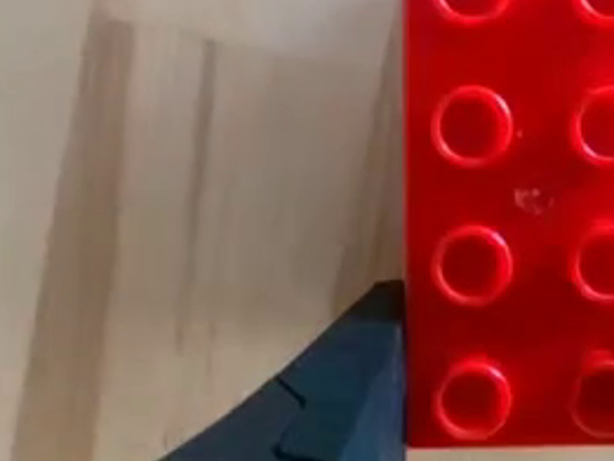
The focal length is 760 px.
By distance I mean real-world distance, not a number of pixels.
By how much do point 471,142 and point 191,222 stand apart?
5.3cm

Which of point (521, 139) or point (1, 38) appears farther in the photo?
point (1, 38)

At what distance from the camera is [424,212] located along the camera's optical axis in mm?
88

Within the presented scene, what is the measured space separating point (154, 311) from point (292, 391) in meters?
0.058

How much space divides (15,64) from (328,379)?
0.258 feet

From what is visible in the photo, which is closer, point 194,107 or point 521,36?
point 521,36

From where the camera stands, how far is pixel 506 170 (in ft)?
0.282

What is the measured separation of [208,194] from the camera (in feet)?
0.403

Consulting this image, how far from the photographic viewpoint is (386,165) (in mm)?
117

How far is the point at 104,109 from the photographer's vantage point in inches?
4.87

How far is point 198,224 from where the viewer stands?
0.407 ft

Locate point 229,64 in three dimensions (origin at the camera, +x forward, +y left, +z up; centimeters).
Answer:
(11.9, 1.1, 2.5)

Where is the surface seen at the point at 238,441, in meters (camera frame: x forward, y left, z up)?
(0.066, 0.005, -0.017)

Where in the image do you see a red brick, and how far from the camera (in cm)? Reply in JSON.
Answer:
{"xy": [530, 179], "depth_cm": 8.5}

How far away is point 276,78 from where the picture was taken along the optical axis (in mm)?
118

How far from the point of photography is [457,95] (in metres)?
0.085

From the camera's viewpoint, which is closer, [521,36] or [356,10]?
[521,36]
